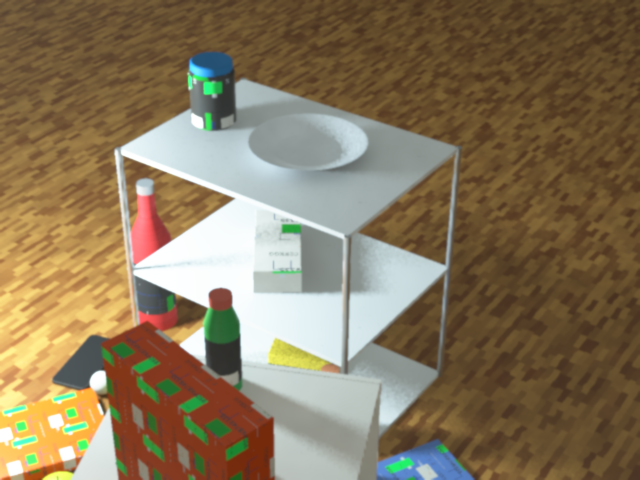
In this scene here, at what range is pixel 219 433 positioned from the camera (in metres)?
0.975

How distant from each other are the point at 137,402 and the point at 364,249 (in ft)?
2.967

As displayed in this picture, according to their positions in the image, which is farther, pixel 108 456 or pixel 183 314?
pixel 183 314

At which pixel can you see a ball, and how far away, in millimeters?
(99, 383), 1937 millimeters

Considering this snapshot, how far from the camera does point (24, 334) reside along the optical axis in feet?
6.893

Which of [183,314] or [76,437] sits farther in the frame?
[183,314]

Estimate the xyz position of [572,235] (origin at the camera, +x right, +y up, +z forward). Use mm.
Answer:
(537, 10, 2399)

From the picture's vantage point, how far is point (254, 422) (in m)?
0.987

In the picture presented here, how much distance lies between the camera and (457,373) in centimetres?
201.5

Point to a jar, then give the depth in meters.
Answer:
(212, 91), 1.755 meters

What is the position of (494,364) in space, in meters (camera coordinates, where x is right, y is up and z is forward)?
(0.315, -0.225, 2.037)

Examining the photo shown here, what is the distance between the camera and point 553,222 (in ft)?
8.012

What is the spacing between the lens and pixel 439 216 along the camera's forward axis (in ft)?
8.069

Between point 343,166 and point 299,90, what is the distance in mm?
1311

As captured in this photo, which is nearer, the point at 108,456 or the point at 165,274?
the point at 108,456

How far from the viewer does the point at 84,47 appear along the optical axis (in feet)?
10.526

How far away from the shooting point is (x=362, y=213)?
1.594m

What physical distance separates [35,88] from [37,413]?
1327mm

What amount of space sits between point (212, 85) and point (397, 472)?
26.58 inches
